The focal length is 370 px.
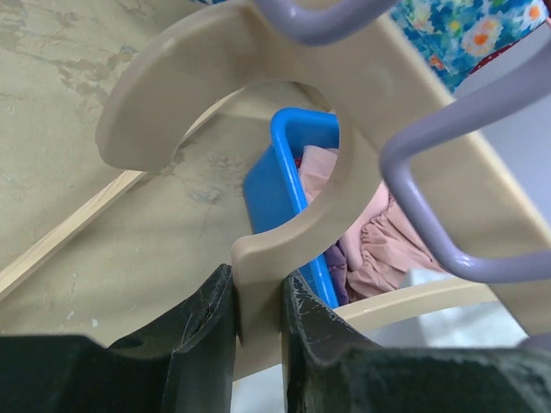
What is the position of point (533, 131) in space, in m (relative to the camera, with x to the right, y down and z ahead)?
(0.445, -0.130, 0.629)

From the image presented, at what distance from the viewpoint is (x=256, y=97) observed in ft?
1.940

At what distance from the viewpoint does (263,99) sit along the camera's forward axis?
60.2 centimetres

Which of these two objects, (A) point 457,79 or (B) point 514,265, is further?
(A) point 457,79

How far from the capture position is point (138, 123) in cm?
8.7

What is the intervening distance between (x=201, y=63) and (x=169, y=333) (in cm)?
5.9

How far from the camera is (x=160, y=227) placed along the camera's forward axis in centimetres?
41.3

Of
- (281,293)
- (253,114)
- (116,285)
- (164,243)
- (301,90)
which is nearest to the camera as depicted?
(281,293)

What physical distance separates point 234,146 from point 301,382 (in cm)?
50.8

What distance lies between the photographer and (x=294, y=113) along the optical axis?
1.401 feet

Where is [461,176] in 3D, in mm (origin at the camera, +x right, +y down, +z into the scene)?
(40, -6, 79)

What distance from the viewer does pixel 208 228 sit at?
45.1 cm

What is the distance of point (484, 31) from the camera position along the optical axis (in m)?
0.365

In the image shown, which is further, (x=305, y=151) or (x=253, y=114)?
(x=253, y=114)

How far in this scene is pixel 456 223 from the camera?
85mm

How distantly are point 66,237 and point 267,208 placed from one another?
0.692 feet

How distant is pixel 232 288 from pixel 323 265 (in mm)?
260

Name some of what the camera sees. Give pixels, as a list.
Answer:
- beige hanger (257, 274)
